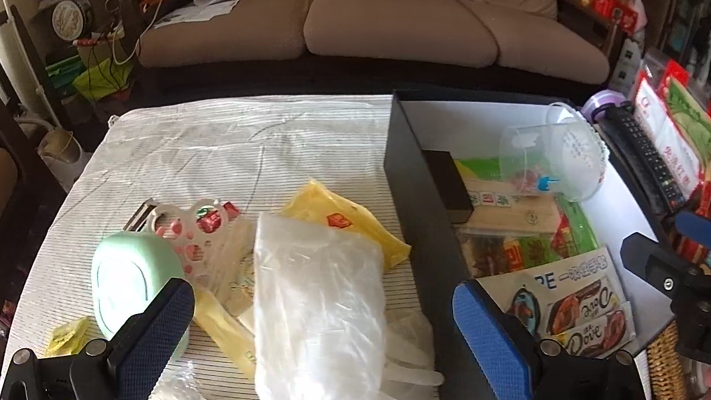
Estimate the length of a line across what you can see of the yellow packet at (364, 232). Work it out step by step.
Actual size ≈ 14.1 cm
Opposite edges: (294, 195), (407, 255)
Size in pixels = √((407 - 294)² + (255 - 195)²) = 128 px
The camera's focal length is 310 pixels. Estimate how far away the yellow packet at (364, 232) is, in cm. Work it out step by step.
Depth = focal length × actual size / size in pixels = 310 × 14.1 / 128 = 34.1 cm
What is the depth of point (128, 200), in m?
0.389
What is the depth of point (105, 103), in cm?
106.6
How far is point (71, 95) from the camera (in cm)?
100.3
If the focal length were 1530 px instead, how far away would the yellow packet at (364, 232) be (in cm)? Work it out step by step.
Depth = focal length × actual size / size in pixels = 1530 × 14.1 / 128 = 168.5 cm
